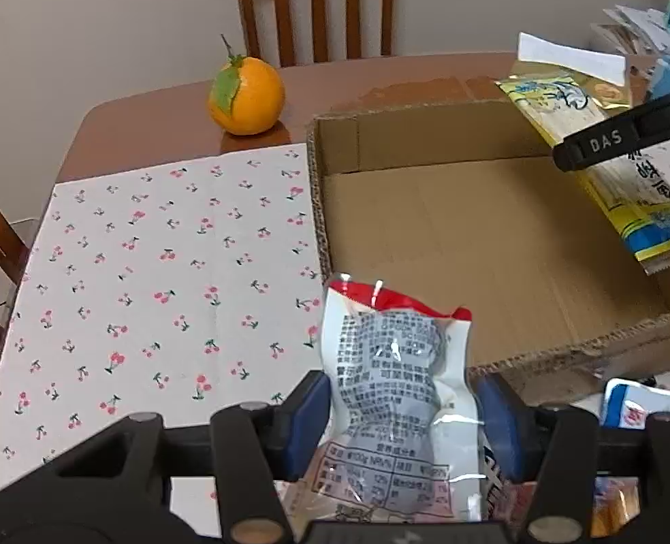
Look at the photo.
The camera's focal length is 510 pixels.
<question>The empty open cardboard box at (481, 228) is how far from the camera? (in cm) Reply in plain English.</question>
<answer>Roughly 39.2 centimetres from the viewpoint.</answer>
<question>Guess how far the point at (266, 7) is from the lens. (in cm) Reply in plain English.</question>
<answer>Its depth is about 109.3 centimetres.</answer>
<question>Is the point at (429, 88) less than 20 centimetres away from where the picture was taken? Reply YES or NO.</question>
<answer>NO.</answer>
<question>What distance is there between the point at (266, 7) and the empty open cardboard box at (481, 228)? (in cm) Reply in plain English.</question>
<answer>They're about 96.5 centimetres apart.</answer>
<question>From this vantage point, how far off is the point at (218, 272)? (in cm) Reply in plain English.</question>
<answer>The depth is 39.6 centimetres.</answer>
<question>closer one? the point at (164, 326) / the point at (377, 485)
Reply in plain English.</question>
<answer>The point at (377, 485) is nearer.</answer>
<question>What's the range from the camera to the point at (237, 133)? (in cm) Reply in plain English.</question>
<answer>50.8 centimetres or so.</answer>
